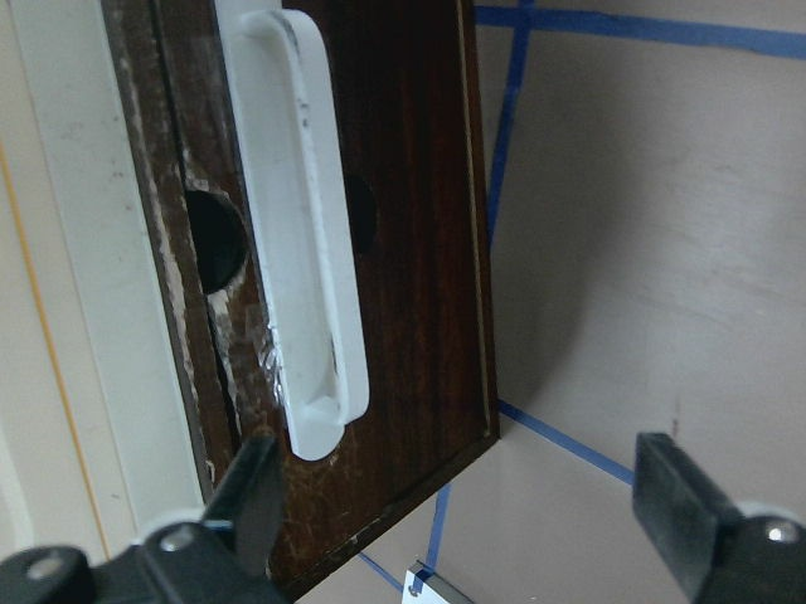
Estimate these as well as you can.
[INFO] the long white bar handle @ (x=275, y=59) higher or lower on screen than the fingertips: higher
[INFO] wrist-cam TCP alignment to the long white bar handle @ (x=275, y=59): 64 millimeters to the left, then 113 millimeters up
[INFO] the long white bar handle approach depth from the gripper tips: 81 millimeters
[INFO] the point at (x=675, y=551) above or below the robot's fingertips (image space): below
